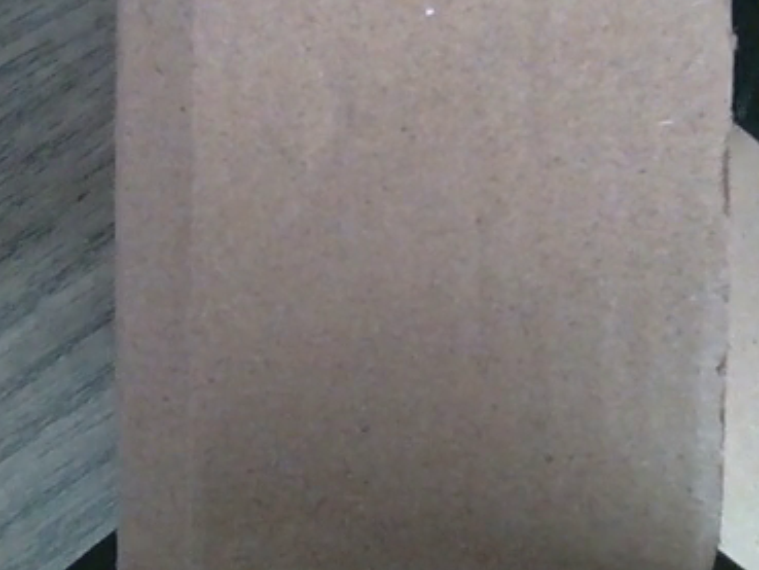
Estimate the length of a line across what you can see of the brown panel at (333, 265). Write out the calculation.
True span: about 4.7 cm
Edges: (116, 265), (725, 265)
Apparent span = 725 - 116 = 609 px
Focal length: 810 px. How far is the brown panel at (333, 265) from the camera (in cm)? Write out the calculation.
Depth = focal length * true span / apparent span = 810 * 4.7 / 609 = 6.3 cm
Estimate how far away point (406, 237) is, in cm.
6.1
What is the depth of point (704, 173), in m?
0.061
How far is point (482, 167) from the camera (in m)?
0.061
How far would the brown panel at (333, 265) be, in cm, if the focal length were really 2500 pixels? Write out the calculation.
Depth = focal length * true span / apparent span = 2500 * 4.7 / 609 = 19.3 cm
